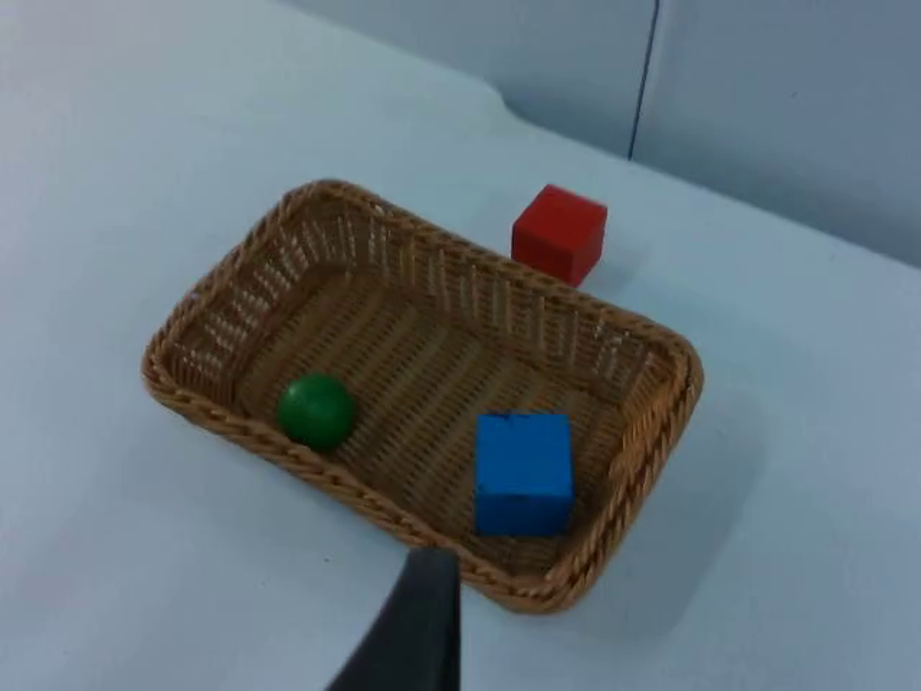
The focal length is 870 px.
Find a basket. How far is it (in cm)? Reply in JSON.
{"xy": [216, 413], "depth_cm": 48.8}
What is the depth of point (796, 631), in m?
0.468
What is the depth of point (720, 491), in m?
0.520
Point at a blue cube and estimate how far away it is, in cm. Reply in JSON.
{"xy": [524, 472], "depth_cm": 45.7}
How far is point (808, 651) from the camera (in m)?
0.461
